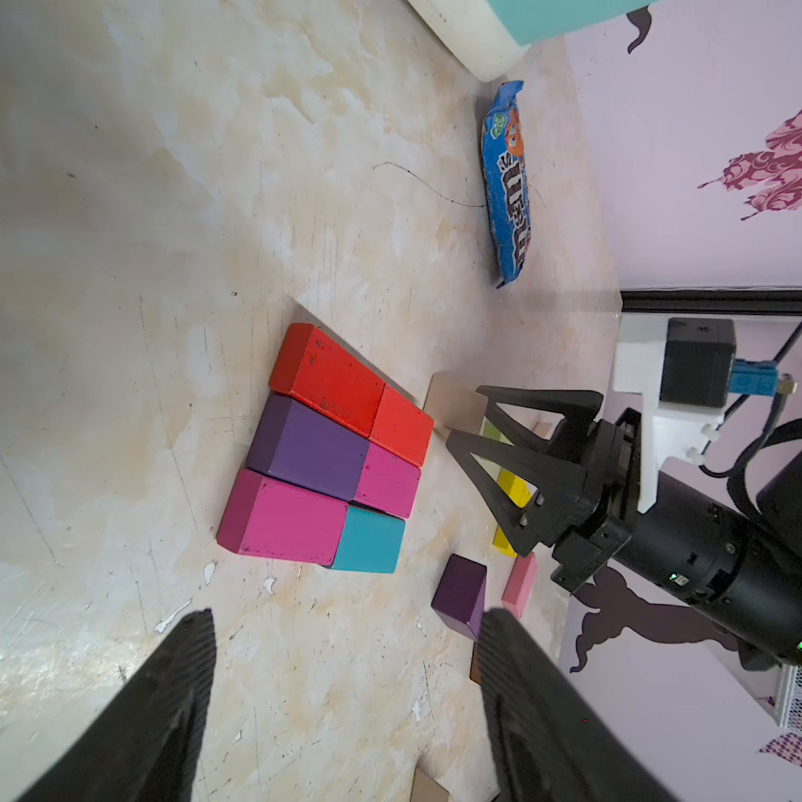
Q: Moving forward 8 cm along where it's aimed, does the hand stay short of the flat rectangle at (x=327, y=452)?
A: yep
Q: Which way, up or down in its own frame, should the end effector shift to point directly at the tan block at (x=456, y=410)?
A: You'd move down.
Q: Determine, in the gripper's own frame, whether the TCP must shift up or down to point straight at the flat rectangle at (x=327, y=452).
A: The gripper should go down.
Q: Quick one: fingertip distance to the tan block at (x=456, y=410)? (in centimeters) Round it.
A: It measures 22 cm.
